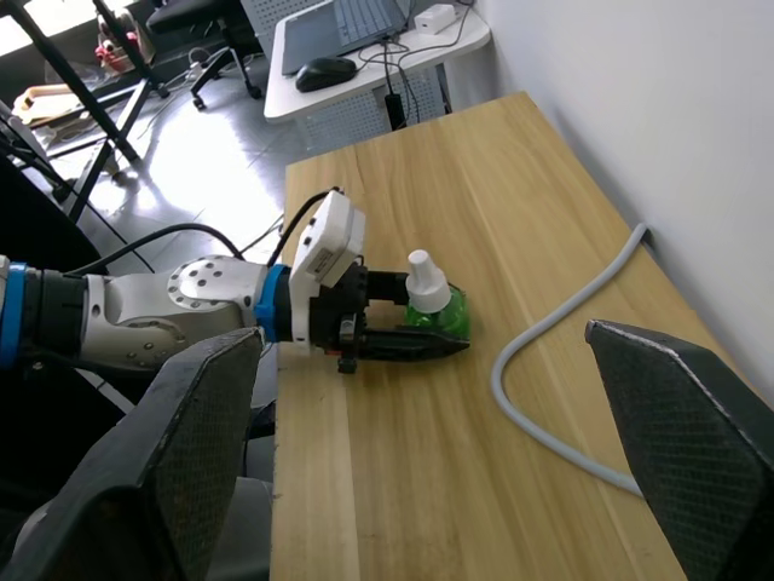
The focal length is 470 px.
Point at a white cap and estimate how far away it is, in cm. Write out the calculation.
Pixel: (428, 289)
Edges: (418, 249), (434, 312)
Span in pixels = sqrt((434 - 418)^2 + (312 - 249)^2) = 65 px
True span ≈ 4.6 cm
Depth = focal length * true span / span in pixels = 470 * 4.6 / 65 = 33.3 cm
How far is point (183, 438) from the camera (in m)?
0.066
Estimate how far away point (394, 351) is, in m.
0.335
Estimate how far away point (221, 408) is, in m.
0.079
